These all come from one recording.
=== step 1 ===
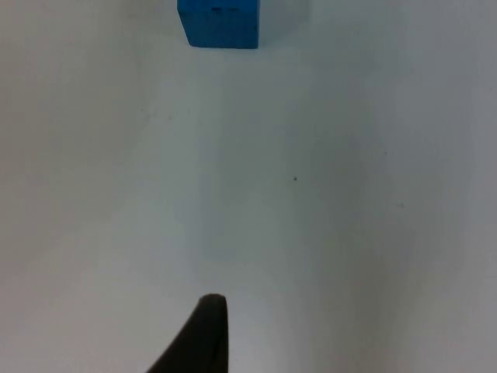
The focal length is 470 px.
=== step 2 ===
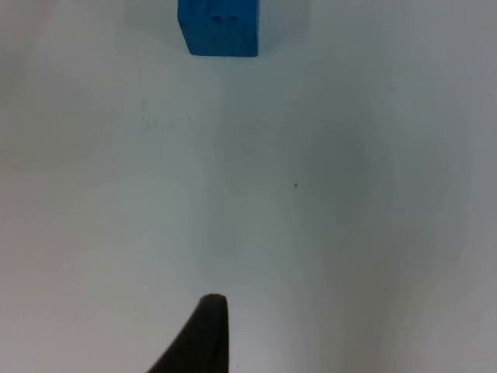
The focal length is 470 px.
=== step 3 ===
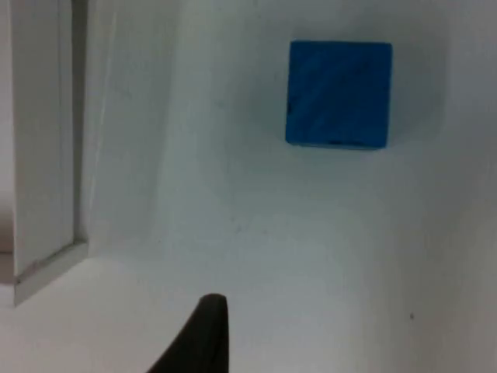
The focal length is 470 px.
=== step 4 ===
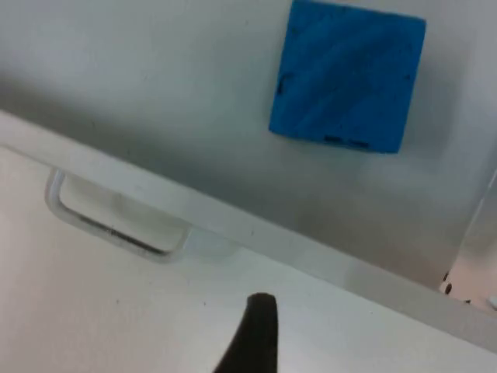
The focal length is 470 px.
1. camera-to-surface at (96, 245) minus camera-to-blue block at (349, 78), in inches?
2.4 in more distance.
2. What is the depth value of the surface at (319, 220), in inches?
I'd say 9.3 in.
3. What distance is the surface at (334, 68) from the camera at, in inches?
About 7.2 in from the camera.
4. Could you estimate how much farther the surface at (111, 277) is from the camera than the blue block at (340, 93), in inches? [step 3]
It's 3.1 in farther away.
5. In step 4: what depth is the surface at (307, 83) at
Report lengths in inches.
7.3 in or so.
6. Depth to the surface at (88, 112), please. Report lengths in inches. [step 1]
About 13.4 in from the camera.
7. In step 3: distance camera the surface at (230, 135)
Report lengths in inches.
About 11.7 in.
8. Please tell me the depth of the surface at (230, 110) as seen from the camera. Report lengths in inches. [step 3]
Estimated at 11.7 in.
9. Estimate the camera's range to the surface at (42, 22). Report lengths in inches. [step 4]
The depth is 9.4 in.
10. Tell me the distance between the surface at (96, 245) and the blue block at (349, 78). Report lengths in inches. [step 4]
approx 5.8 in
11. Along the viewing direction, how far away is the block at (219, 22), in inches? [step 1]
Close to 12.0 in.
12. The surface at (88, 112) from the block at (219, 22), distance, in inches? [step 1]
I get 4.5 in.
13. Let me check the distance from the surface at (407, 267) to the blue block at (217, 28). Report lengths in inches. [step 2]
About 7.9 in apart.
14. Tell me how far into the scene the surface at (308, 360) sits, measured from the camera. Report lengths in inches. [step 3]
Estimated at 11.6 in.
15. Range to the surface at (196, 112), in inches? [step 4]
Depth: 9.3 in.
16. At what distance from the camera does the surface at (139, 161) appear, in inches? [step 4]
9.4 in.
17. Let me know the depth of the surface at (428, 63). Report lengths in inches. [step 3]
It's about 11.0 in away.
